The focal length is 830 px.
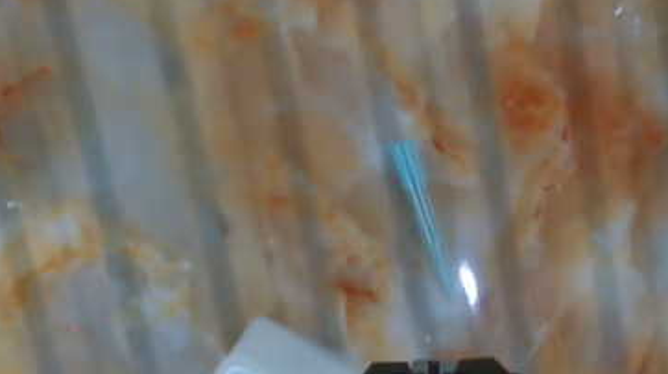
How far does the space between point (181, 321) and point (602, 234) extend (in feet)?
0.59

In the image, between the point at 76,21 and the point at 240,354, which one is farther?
the point at 76,21

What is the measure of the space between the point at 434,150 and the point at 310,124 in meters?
0.05

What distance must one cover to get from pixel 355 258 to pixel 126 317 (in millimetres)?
99

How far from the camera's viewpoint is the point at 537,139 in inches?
13.03

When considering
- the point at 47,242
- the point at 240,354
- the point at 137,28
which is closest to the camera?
the point at 240,354

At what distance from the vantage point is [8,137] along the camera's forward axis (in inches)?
13.91

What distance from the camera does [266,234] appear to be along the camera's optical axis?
1.153ft

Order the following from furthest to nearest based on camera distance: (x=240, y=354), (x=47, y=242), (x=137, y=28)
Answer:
(x=47, y=242), (x=137, y=28), (x=240, y=354)

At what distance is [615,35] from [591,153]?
4.8cm

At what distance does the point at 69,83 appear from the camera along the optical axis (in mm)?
346

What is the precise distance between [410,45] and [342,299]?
110mm

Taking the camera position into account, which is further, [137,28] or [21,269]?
[21,269]

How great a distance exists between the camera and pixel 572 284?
0.34 m

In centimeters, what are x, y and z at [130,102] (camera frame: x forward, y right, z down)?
(34.5, -8.0, -3.4)

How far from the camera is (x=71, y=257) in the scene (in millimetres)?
362

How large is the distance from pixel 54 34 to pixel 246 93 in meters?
0.08

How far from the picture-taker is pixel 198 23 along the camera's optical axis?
0.34 metres

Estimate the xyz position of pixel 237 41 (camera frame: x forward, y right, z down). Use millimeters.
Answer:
(336, -38, -58)

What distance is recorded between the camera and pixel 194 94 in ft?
1.12

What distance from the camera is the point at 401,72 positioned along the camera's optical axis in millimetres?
331

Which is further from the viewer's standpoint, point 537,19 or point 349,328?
point 349,328

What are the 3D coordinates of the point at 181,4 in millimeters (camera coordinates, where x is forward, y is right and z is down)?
(335, -59, -72)
